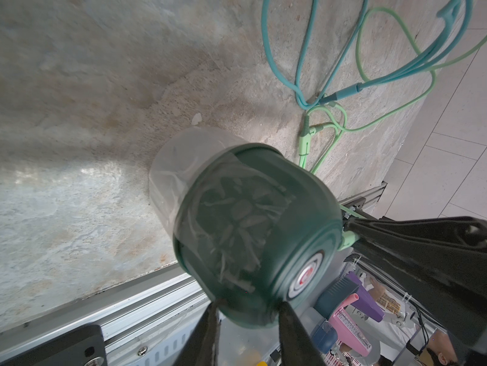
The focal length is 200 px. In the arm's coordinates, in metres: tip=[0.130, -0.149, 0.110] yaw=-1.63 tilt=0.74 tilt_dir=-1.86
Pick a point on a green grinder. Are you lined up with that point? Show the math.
Green grinder: at (281, 227)
Where the gripper would land if it went straight down: (249, 307)
Gap right in the image ~ 0.015 m
Gap up in the image ~ 0.040 m
Image right, in the arm's axes = (cos(yaw), sin(yaw)) = (cos(-1.63), sin(-1.63)) = (-0.059, -0.998)
Image up, in the arm's axes = (-sin(yaw), cos(yaw)) = (0.998, -0.059)
Move = gap right * image right + gap up * image up = 0.015 * (-0.059, -0.998) + 0.040 * (0.998, -0.059) = (0.039, -0.017) m
Target = tip + move = (0.130, -0.149) + (0.039, -0.017) = (0.169, -0.166) m
Length of the move = sqrt(0.039**2 + (-0.017)**2) = 0.043 m
Lined up (within 0.02 m)? 0.043 >= 0.02, so no
